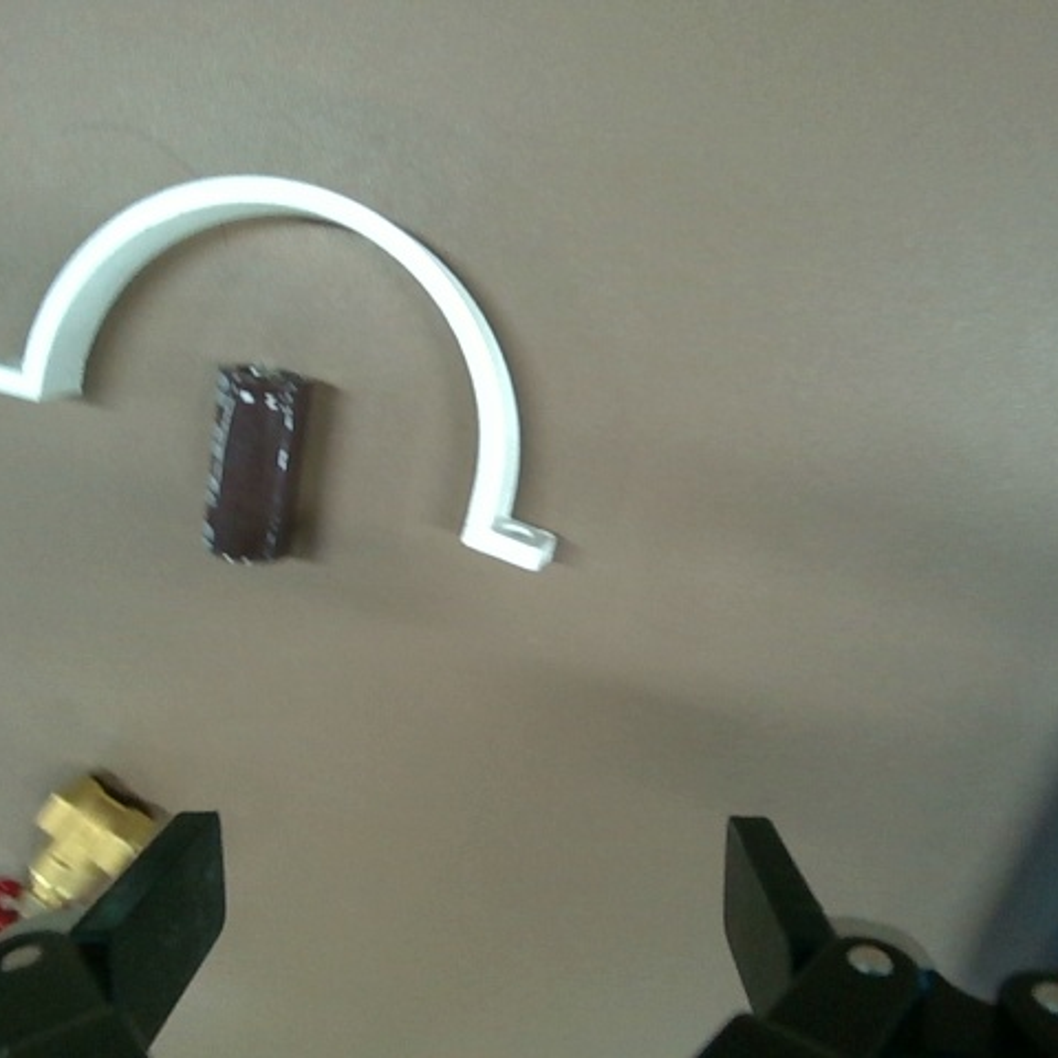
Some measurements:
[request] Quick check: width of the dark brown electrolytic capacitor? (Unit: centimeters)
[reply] Looks like 2.7 centimetres.
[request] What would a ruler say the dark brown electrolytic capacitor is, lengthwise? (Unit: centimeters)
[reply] I make the dark brown electrolytic capacitor about 6.2 centimetres.
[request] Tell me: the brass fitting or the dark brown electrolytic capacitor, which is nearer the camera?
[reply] That would be the dark brown electrolytic capacitor.
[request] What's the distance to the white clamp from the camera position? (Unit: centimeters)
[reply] About 26.0 centimetres.
